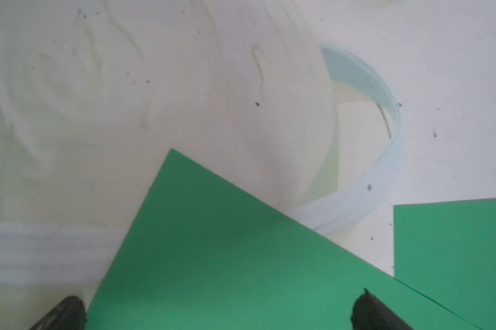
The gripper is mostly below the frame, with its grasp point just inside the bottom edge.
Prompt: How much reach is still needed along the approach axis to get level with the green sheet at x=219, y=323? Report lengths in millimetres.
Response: 9 millimetres.

